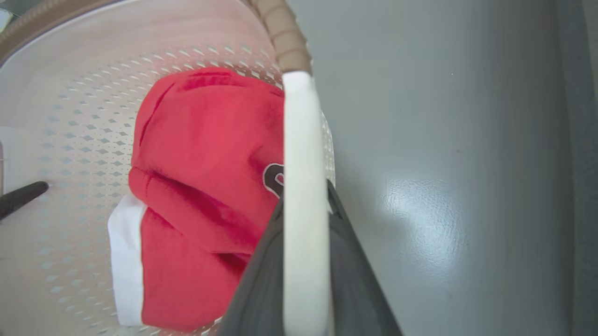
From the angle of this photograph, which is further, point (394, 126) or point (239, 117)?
point (394, 126)

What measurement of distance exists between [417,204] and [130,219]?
271 millimetres

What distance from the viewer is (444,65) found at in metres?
0.26

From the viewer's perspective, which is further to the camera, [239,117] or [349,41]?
[349,41]

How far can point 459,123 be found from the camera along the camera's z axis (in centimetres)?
24.8

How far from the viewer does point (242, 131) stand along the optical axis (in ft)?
0.46

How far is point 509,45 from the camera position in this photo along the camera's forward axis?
240mm

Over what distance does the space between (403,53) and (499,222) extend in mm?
216

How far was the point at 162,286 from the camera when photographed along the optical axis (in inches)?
6.64

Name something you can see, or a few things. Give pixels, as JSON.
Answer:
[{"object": "handle", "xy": [302, 140]}]

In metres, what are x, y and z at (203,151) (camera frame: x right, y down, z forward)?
(-0.064, -0.010, 0.152)

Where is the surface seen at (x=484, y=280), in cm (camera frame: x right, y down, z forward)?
(18.5, 11.3, 22.1)

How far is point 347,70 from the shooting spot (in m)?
0.30

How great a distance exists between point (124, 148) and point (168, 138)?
11.2 centimetres

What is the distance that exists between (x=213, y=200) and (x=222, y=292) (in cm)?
6.2

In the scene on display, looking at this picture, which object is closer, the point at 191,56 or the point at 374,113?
the point at 191,56

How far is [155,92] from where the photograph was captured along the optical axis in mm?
178

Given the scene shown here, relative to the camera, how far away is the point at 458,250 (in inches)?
9.15
